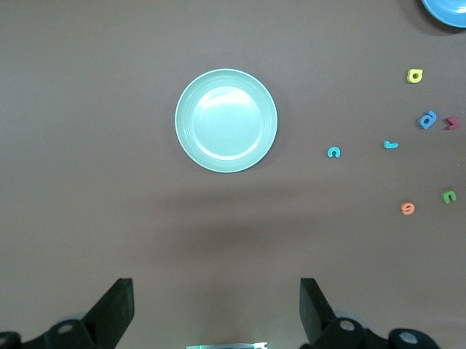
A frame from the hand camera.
Only counting the approach direction, the plate at (226, 116) is forward of the fingertip plane by 16.1 inches.
